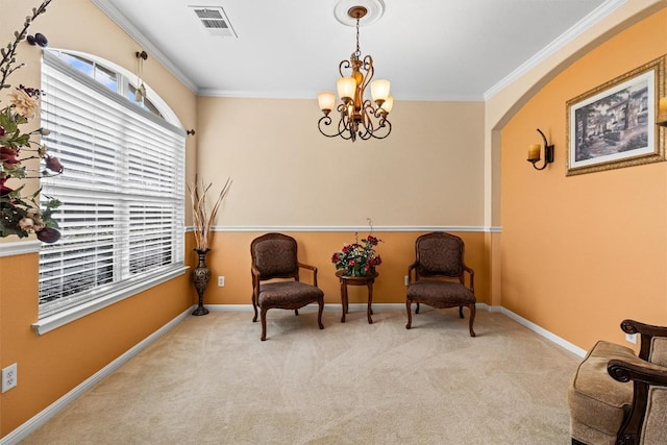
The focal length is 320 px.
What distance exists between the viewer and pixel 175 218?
3492 mm

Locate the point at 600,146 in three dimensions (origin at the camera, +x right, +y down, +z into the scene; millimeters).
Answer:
(2107, -600, 2520)

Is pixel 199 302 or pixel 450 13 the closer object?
pixel 450 13

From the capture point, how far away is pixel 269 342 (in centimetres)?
297

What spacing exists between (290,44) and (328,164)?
1.45 m

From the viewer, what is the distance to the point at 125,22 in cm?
246

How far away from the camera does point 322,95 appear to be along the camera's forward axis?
2426 mm

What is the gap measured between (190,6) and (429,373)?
323 cm

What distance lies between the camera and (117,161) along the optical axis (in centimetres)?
252

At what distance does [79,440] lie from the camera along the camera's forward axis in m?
1.69

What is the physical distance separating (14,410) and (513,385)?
2982 mm

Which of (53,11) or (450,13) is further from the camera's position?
(450,13)

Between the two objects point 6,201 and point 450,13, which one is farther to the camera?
point 450,13

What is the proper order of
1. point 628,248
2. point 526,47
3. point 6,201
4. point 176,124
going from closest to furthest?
point 6,201 → point 628,248 → point 526,47 → point 176,124

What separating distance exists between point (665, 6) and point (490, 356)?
2.69 metres

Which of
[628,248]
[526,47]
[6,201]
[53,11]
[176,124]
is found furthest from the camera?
[176,124]

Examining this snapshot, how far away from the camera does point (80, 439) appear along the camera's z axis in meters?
1.70

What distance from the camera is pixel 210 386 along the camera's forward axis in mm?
2217

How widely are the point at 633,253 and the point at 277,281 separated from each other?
10.6 feet

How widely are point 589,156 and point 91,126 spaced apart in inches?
150

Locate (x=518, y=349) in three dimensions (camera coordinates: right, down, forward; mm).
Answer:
(1627, 1118, 2811)

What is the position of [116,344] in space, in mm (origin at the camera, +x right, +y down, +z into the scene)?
(-1666, 935, 2451)

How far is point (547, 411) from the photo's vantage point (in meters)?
1.94
